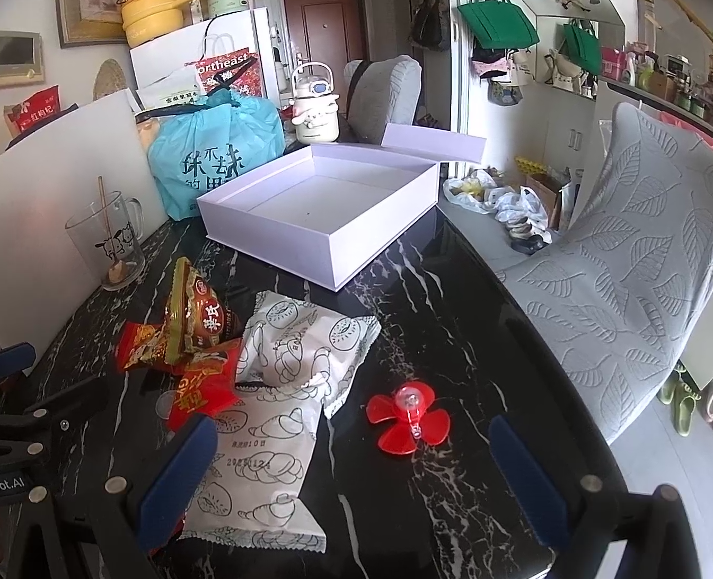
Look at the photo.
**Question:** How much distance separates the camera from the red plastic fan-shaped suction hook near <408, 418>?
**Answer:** Around 17.9 cm.

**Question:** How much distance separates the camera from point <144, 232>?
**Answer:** Around 43.2 cm.

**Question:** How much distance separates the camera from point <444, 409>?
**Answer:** Around 20.6 cm.

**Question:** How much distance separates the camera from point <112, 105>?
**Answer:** Around 31.5 cm.

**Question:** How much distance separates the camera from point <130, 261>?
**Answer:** Around 34.0 cm.

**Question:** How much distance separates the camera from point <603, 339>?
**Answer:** Around 54.7 cm.

